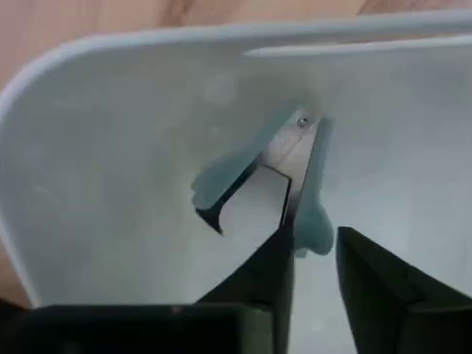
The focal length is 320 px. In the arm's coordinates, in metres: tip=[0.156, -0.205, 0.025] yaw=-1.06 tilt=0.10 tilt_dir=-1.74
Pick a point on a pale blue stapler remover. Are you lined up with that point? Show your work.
Pale blue stapler remover: at (313, 193)
Going straight down, the gripper lands at: (306, 214)
Gap right in the image ≈ 0.005 m
Gap up in the image ≈ 0.003 m
Image right, in the arm's axes = (cos(yaw), sin(yaw)) = (cos(-1.06), sin(-1.06)) = (0.489, -0.872)
Image up, in the arm's axes = (-sin(yaw), cos(yaw)) = (0.872, 0.489)
Move = gap right × image right + gap up × image up = 0.005 × (0.489, -0.872) + 0.003 × (0.872, 0.489) = (0.005, -0.003) m
Target = tip + move = (0.156, -0.205) + (0.005, -0.003) = (0.161, -0.208) m
Length of the move = √(0.005² + (-0.003)²) = 0.006 m
Lined up (within 0.02 m)? 0.006 < 0.02, so yes
